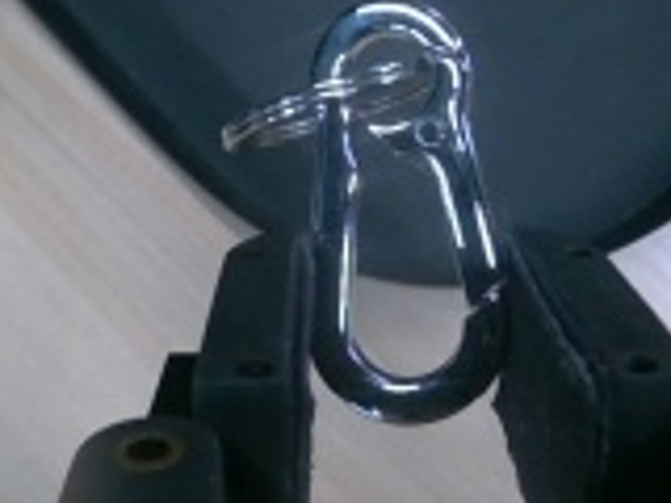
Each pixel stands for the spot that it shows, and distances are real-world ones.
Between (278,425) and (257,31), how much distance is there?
0.505 ft

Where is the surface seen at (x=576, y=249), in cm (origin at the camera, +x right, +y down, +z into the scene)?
(2.8, 0.0, 10.5)

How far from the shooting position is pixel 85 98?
220mm

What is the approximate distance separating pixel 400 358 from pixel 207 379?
14.2 centimetres

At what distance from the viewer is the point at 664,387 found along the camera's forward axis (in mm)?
75

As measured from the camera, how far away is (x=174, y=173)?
21.9cm

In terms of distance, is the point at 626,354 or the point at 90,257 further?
the point at 90,257

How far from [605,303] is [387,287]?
0.127 meters

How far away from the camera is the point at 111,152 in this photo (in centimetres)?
22.0

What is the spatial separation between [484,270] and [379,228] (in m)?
0.102

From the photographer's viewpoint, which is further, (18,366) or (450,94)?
(18,366)

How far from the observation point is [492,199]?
211 mm

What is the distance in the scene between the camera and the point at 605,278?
0.308 ft

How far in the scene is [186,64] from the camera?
0.217 m

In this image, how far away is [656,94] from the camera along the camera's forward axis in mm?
207

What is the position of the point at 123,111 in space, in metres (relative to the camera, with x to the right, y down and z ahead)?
(-0.051, -0.034, 0.219)

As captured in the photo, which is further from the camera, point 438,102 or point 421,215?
point 421,215

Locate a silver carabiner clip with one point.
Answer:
(396, 224)
